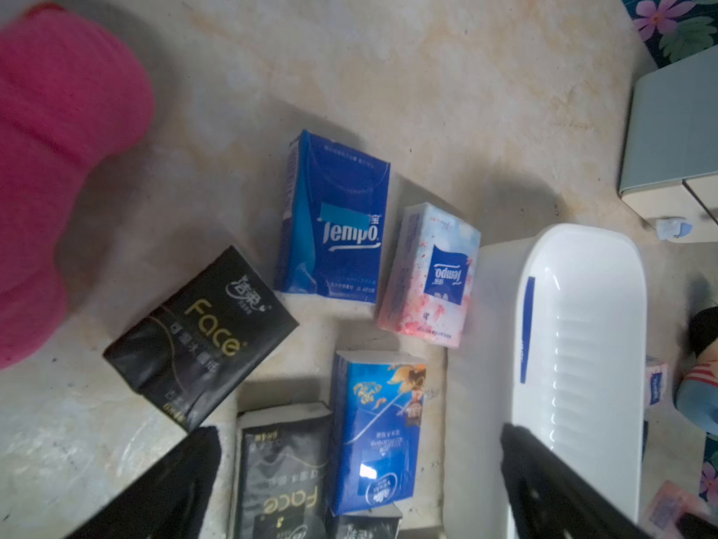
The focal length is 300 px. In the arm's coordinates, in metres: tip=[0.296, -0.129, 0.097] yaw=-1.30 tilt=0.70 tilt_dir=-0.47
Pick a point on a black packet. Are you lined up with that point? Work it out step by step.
Black packet: at (189, 352)
Going straight down, the gripper lands at: (291, 371)
Error right in the image ~ -0.049 m
Error up in the image ~ 0.020 m
Image right, in the arm's axes = (cos(yaw), sin(yaw)) = (cos(-1.30), sin(-1.30)) = (0.267, -0.964)
Image up, in the arm's axes = (-sin(yaw), cos(yaw)) = (0.964, 0.267)
Move = error right * image right + error up * image up = -0.049 * (0.267, -0.964) + 0.020 * (0.964, 0.267) = (0.006, 0.053) m
New position = tip + move = (0.296, -0.129) + (0.006, 0.053) = (0.302, -0.076) m
Length of the move = sqrt(0.006**2 + 0.053**2) = 0.053 m
Lined up (within 0.02 m)? 0.053 >= 0.02, so no
